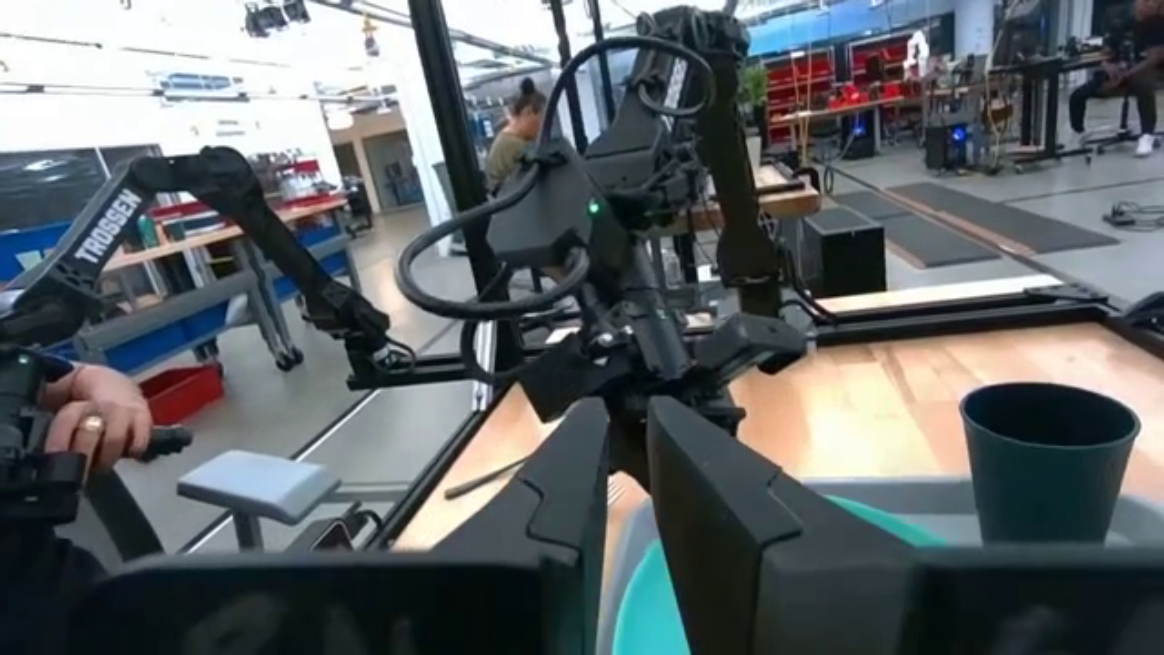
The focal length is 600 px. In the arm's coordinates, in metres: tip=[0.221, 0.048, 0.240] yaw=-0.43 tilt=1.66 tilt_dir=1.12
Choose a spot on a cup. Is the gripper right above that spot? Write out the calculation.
Cup: at (1044, 508)
Going straight down, the gripper lands: below the picture
Offset right in the picture: about 0.217 m
Offset up in the picture: about 0.187 m
Picture right, in the arm's axes = (cos(yaw), sin(yaw)) = (cos(-0.43), sin(-0.43)) = (0.909, -0.417)
Picture up, in the arm's axes = (-sin(yaw), cos(yaw)) = (0.417, 0.909)
Move = offset right * picture right + offset up * picture up = 0.217 * (0.909, -0.417) + 0.187 * (0.417, 0.909) = (0.275, 0.079) m
Goal = tip + move = (0.221, 0.048) + (0.275, 0.079) = (0.496, 0.127) m
Length of the move = sqrt(0.275^2 + 0.079^2) = 0.286 m
Lined up (within 0.02 m)? 0.286 >= 0.02, so no
